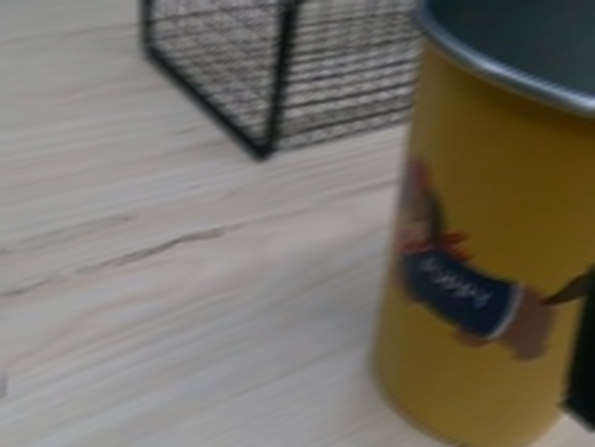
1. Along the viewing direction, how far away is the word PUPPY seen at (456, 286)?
around 151 mm
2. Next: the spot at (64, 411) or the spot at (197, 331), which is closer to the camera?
the spot at (64, 411)
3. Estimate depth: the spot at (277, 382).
around 197 mm
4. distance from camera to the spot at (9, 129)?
around 300 mm
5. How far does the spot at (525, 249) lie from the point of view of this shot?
around 135 mm
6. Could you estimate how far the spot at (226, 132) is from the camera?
around 322 mm
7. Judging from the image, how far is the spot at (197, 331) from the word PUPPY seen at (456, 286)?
around 96 mm
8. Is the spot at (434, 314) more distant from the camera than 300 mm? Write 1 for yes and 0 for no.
0
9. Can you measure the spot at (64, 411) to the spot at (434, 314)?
around 111 mm
